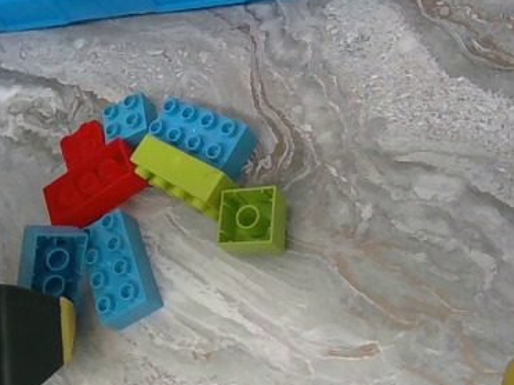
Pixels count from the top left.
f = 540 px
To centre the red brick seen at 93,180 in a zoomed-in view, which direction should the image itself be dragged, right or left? right
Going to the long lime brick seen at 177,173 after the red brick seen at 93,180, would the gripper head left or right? right
